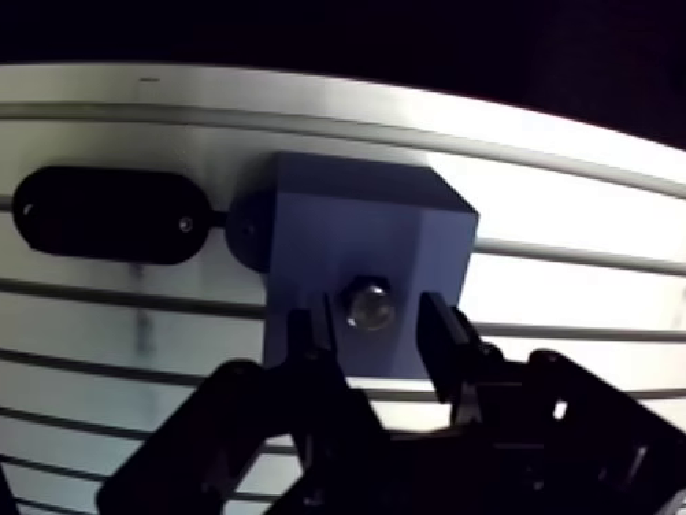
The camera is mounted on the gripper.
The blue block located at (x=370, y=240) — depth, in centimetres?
18.8cm
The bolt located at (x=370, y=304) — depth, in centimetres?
18.8cm
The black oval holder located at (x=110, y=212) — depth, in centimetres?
23.1cm
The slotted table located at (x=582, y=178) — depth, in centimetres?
26.2cm
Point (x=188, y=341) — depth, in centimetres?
27.8cm
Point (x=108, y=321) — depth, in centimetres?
26.8cm
